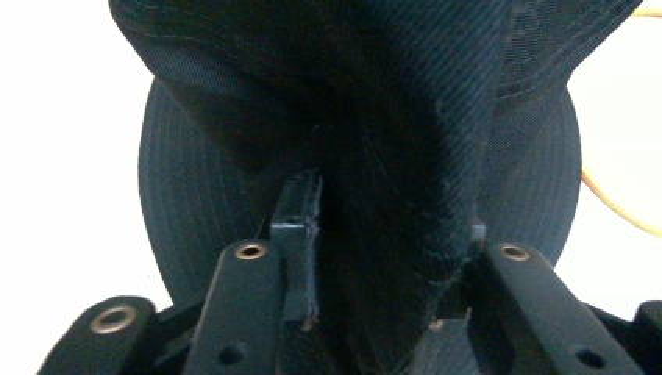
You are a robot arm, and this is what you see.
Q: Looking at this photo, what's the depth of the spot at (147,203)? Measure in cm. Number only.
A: 17.0
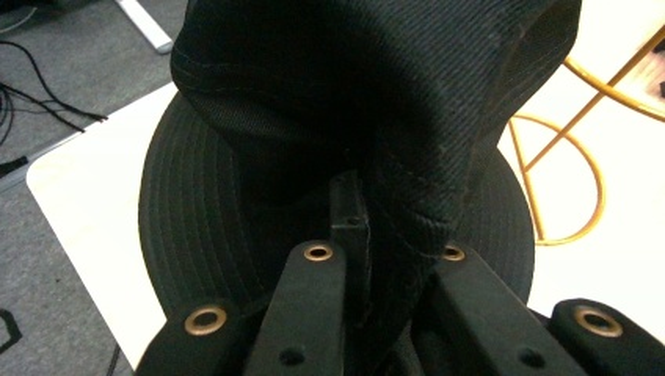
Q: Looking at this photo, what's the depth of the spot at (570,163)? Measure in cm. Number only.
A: 36.0
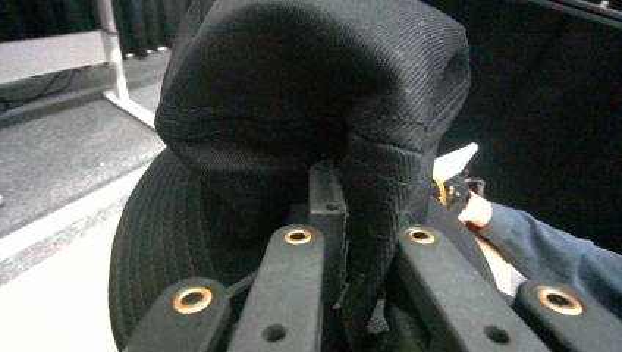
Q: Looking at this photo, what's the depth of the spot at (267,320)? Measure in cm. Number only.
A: 5.2
